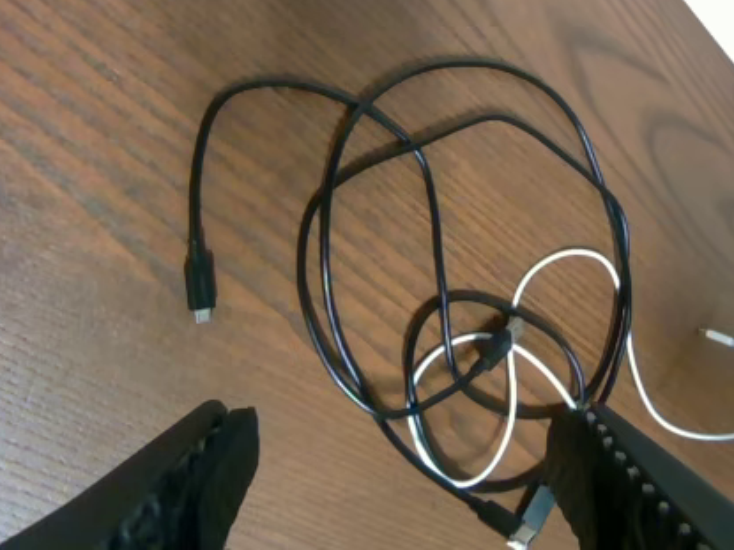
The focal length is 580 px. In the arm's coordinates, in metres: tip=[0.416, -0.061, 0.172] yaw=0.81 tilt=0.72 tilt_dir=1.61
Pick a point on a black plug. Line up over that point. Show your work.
Black plug: at (198, 259)
Where the gripper would land: (185, 320)
Error right in the image ≈ 0.005 m
Error up in the image ≈ 0.027 m
Image right, in the arm's axes = (cos(yaw), sin(yaw)) = (cos(0.81), sin(0.81)) = (0.689, 0.724)
Image up, in the arm's axes = (-sin(yaw), cos(yaw)) = (-0.724, 0.689)
Move = error right * image right + error up * image up = 0.005 * (0.689, 0.724) + 0.027 * (-0.724, 0.689) = (-0.016, 0.022) m
Goal = tip + move = (0.416, -0.061) + (-0.016, 0.022) = (0.400, -0.039) m
Length of the move = sqrt((-0.016)^2 + 0.022^2) = 0.027 m
Already lined up (within 0.02 m)? 0.027 >= 0.02, so no
